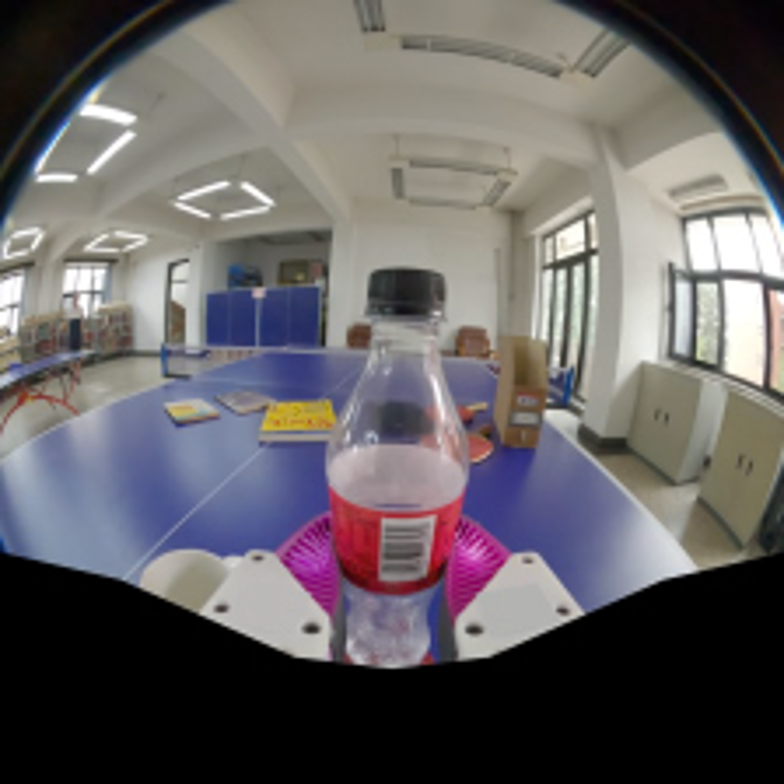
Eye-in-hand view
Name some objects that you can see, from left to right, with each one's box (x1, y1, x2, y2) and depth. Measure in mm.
white cup: [140, 550, 228, 612], 172 mm
magazine: [217, 388, 273, 413], 900 mm
yellow book: [259, 399, 336, 441], 751 mm
red table tennis paddle: [469, 430, 494, 462], 651 mm
cardboard box: [494, 336, 550, 448], 668 mm

